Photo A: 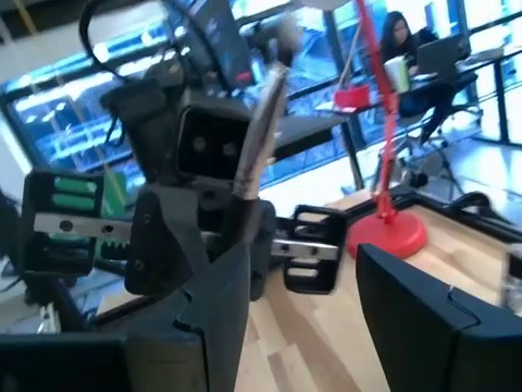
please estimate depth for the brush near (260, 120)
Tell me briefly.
17.6 cm.
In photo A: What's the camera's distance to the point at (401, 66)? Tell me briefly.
218.4 cm from the camera.
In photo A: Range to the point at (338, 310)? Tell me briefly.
52.7 cm, roughly.
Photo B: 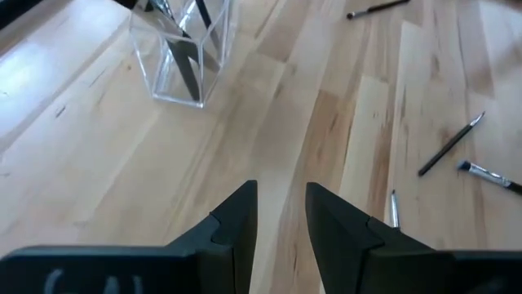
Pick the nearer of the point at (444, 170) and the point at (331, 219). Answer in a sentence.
I'd say the point at (331, 219).
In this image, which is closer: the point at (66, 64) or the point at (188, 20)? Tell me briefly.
Closer: the point at (66, 64)
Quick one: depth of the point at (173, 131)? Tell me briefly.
About 23.7 cm.
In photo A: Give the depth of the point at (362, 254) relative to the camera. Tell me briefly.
Depth: 10.0 cm.
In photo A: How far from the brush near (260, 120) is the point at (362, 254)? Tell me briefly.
9.8 cm or so.
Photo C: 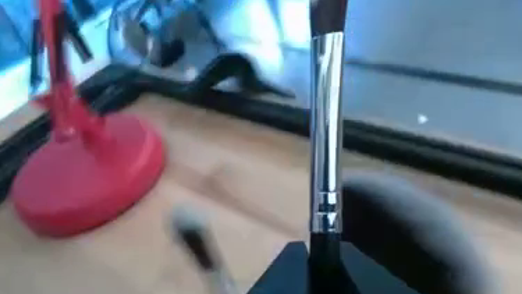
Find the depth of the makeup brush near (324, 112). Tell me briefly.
9.5 cm or so.
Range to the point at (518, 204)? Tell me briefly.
Somewhere near 28.4 cm.
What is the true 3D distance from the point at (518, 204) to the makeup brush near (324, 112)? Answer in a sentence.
My estimate is 24.8 cm.
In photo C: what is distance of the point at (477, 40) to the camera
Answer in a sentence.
That's 191.5 cm.
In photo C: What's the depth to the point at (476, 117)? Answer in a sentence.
The depth is 155.6 cm.
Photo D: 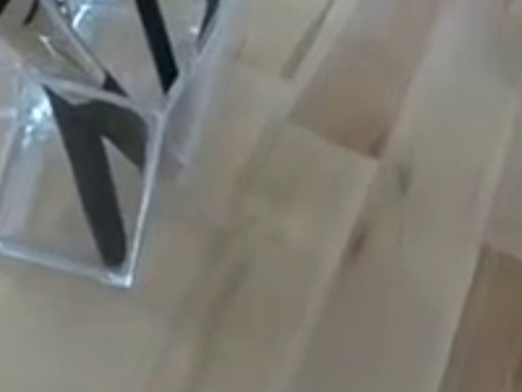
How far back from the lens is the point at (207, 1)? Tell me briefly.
Somewhere near 36.2 cm.
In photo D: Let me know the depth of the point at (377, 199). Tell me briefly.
31.3 cm or so.
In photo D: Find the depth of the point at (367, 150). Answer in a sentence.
The camera is 32.9 cm from the point at (367, 150).
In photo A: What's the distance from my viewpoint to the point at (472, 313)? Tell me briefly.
Roughly 6.4 cm from the viewpoint.
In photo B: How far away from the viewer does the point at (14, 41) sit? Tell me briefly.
Roughly 25.5 cm from the viewpoint.
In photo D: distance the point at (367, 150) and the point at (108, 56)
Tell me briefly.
Somewhere around 10.4 cm.
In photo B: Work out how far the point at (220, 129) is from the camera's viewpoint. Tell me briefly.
24.6 cm, roughly.
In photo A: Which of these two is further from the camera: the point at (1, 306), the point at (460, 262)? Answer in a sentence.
It would be the point at (1, 306).
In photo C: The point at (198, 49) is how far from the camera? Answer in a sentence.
It's 201.8 cm away.
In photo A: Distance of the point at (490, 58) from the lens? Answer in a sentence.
I'd estimate 234.0 cm.
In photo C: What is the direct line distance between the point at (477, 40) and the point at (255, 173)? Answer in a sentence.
It comes to 185.2 cm.
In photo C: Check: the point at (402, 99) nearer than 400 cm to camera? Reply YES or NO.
YES
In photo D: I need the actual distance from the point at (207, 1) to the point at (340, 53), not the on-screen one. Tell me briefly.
Approximately 5.9 cm.
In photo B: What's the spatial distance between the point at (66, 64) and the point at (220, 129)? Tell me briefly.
Around 16.3 cm.
